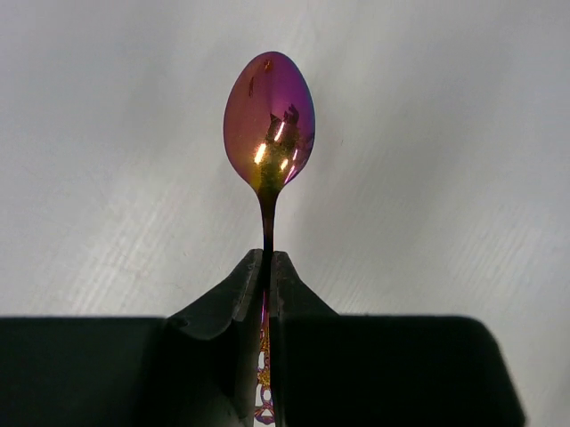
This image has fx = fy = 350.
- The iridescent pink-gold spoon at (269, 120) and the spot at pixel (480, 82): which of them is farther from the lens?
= spot at pixel (480, 82)
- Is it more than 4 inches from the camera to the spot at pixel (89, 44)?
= yep
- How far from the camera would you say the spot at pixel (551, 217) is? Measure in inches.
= 8.8
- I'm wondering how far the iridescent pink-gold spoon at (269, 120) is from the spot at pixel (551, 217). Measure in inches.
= 8.1
